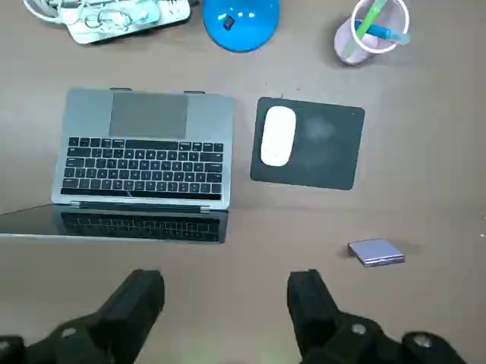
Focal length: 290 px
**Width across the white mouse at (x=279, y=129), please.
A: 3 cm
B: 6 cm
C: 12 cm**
B

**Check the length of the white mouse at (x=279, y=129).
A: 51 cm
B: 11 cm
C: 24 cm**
B

